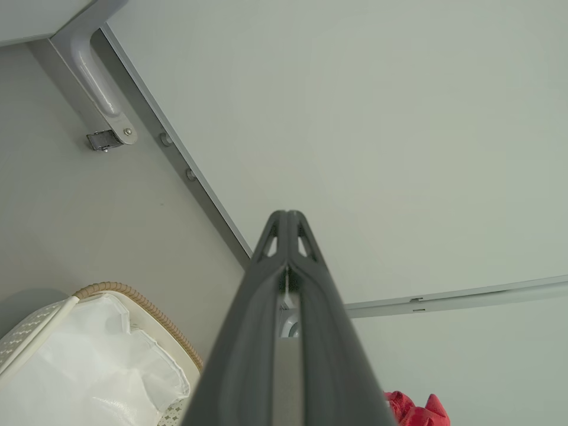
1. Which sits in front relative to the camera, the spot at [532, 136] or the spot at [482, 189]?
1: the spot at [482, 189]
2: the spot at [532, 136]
2
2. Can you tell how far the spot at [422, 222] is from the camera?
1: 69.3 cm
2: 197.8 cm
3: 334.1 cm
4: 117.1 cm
1
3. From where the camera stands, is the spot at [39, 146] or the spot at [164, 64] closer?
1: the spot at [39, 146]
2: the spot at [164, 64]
1
